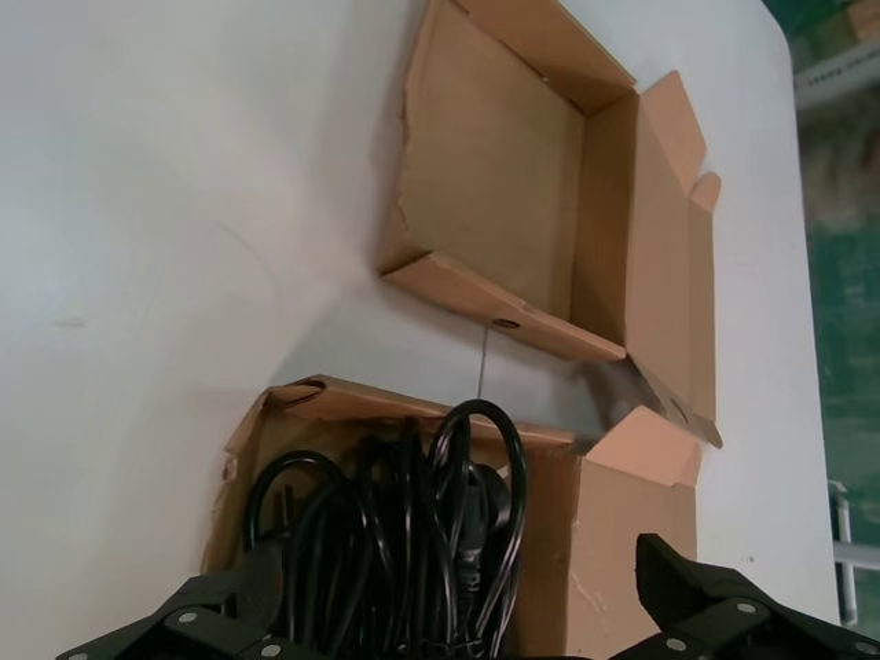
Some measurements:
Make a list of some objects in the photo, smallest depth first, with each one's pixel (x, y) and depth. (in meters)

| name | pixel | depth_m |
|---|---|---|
| black power cable | [414, 554] | 0.239 |
| open cardboard box | [586, 513] | 0.328 |
| open cardboard box | [557, 205] | 0.434 |

